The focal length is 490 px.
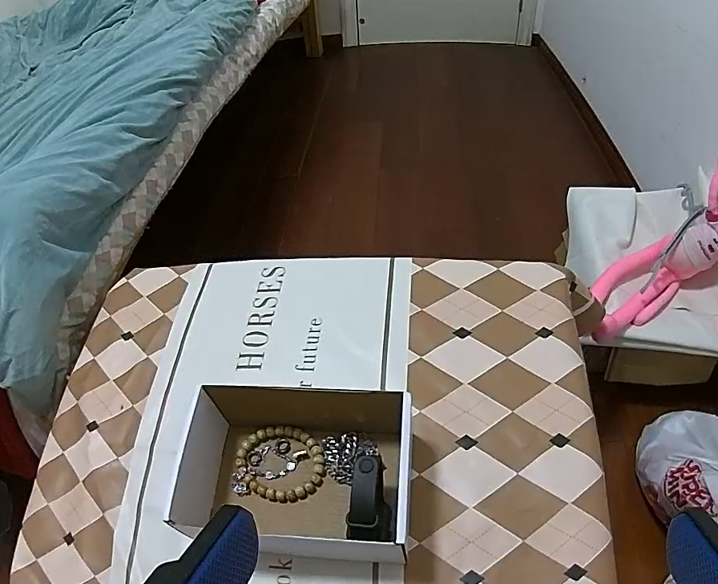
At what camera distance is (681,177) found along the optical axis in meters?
0.972

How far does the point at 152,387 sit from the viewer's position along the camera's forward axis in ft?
1.603

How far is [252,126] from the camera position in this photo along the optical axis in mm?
1802

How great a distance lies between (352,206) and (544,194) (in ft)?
1.809

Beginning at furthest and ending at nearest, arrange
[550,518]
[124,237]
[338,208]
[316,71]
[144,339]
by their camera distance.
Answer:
[316,71], [338,208], [124,237], [144,339], [550,518]

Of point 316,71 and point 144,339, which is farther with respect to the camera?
point 316,71

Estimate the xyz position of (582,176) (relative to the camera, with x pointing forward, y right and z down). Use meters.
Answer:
(1.410, 0.678, -0.381)

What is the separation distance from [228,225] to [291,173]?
27.6 cm

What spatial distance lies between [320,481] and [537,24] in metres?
2.468

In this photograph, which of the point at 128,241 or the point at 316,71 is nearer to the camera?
the point at 128,241

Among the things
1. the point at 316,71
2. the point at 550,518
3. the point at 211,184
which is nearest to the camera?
the point at 550,518

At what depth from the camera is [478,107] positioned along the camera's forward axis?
1754mm

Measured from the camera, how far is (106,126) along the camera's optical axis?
27.89 inches

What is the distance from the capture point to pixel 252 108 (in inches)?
75.66

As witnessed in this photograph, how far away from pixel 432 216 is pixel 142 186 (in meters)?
0.787

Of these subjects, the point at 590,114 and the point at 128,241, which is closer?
the point at 128,241

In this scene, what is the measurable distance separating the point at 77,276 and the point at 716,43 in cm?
121.6

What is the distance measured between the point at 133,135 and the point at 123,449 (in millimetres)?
523

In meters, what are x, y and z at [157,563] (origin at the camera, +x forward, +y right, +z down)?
(0.361, -0.189, 0.223)

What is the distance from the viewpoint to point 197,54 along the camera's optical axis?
948 millimetres

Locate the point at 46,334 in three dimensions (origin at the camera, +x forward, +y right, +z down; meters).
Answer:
(0.524, -0.391, 0.034)

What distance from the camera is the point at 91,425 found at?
1.512 ft

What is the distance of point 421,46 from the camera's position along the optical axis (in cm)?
226.3
